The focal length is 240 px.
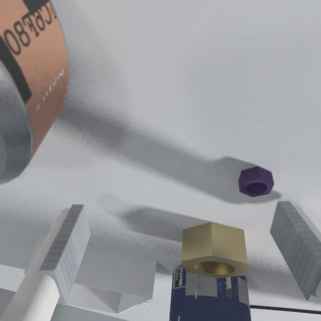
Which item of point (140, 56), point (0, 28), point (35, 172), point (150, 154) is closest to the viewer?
point (0, 28)

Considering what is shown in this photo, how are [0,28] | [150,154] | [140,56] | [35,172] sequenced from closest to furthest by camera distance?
1. [0,28]
2. [140,56]
3. [150,154]
4. [35,172]

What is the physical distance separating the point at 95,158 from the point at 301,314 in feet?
1.171

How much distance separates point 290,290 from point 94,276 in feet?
0.628

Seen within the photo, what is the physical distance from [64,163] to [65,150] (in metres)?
0.011

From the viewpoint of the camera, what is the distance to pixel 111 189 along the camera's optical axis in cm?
13.2

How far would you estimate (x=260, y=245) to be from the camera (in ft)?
0.545

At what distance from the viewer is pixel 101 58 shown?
0.074 m

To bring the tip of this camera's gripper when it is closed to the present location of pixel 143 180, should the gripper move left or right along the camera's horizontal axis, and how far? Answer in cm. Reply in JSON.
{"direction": "left", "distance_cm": 1.8}

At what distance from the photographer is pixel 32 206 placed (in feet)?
0.522

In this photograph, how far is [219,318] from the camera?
0.173m

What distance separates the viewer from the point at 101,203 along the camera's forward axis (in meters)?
0.146

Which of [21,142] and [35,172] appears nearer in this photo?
[21,142]

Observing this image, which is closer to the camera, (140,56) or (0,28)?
(0,28)

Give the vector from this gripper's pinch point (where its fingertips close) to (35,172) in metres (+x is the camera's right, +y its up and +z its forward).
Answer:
(-0.076, 0.023, 0.007)

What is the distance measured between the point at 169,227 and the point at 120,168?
0.216 ft

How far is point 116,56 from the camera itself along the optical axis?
2.88 inches

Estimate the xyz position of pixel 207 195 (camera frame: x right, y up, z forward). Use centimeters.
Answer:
(2.4, -1.8, 12.6)

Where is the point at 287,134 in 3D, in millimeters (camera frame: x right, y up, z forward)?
(46, 10, 89)

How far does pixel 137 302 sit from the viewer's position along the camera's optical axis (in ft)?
0.741

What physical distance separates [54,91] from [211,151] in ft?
0.206

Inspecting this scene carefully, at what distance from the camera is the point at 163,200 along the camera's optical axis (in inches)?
5.32

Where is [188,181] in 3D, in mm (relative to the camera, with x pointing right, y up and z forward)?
(14, -11, 119)

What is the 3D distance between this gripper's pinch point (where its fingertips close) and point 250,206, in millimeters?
39

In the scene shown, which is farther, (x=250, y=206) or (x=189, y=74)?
(x=250, y=206)

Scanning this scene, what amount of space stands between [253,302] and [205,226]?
215 millimetres
